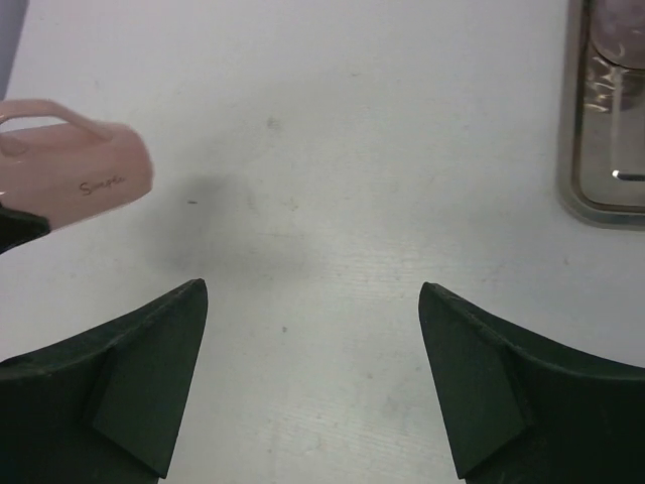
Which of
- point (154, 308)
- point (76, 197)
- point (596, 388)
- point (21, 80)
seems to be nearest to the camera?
point (596, 388)

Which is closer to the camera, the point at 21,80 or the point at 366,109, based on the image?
the point at 366,109

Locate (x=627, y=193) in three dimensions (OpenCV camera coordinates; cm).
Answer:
(24.5, -3.8, 31.4)

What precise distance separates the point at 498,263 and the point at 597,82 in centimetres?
17.8

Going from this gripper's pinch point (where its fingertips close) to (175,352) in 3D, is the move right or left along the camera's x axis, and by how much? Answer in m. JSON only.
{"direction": "left", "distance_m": 0.040}

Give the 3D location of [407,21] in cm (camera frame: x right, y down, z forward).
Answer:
(9.1, -22.8, 40.9)

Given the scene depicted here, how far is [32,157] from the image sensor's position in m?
0.277

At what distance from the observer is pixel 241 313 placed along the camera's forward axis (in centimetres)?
41.0

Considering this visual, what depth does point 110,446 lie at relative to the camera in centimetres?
8.1

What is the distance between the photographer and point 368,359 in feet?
1.176

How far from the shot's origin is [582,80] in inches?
13.38

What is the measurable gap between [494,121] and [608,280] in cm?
16.4

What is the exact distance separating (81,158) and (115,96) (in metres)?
0.284

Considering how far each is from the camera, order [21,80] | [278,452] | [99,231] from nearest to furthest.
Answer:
[278,452] < [99,231] < [21,80]

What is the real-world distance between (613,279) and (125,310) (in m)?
0.485

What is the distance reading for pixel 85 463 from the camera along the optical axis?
0.074 m

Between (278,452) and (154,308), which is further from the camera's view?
(278,452)

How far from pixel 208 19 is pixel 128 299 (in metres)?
0.365

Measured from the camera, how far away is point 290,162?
1.392 feet

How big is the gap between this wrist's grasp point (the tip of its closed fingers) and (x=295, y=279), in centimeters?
24.9

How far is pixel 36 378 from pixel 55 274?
54.2 centimetres

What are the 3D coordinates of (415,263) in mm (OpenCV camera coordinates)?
(86, 21, 360)

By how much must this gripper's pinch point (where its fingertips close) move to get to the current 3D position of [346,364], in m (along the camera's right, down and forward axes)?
(0.027, 0.095, 0.215)

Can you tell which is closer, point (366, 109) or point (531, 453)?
point (531, 453)

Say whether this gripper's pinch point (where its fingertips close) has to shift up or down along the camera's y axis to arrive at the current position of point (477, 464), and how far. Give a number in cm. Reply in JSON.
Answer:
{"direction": "down", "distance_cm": 3.7}

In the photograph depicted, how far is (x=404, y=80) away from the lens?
0.398 metres

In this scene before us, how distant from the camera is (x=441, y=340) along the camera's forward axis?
0.123 m
